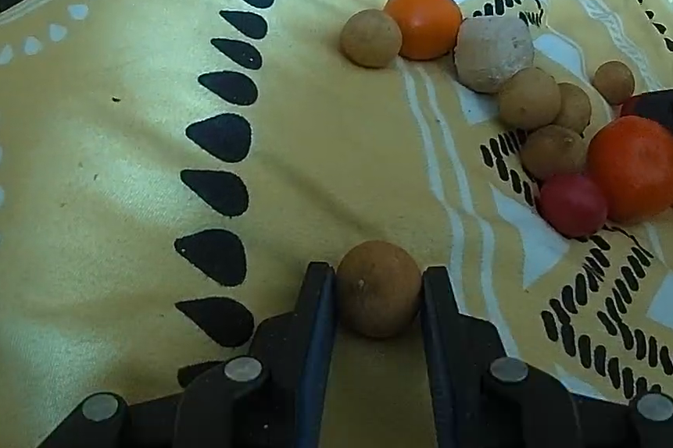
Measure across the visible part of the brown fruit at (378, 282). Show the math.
Real span ≈ 2.3 cm
Edges: (378, 240), (378, 338)
Span in the image = 338 - 240 = 98 px
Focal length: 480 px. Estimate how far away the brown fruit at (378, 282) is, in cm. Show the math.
Depth = focal length · real span / span in the image = 480 · 2.3 / 98 = 11.3 cm
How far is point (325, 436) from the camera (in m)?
0.086
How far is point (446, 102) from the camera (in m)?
0.187
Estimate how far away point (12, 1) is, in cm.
12.4
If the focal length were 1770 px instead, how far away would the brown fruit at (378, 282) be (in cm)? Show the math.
Depth = focal length · real span / span in the image = 1770 · 2.3 / 98 = 41.5 cm
